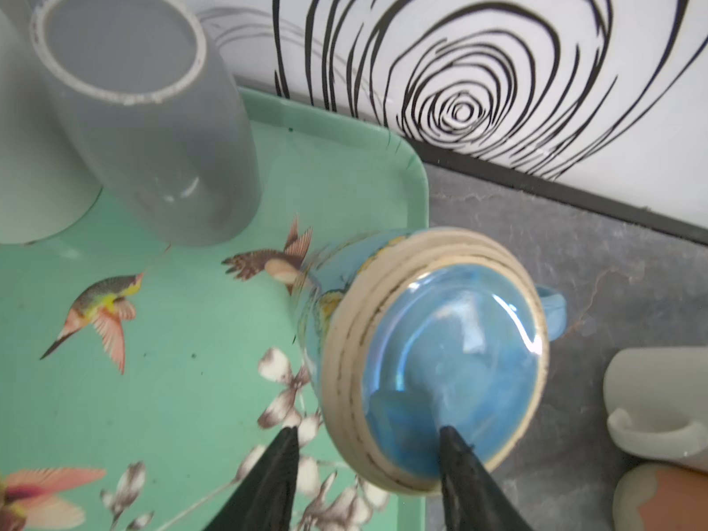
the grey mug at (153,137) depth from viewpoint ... 118 mm
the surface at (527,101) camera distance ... 251 mm
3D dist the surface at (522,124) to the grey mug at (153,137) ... 291 mm
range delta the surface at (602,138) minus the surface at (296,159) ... 43 mm
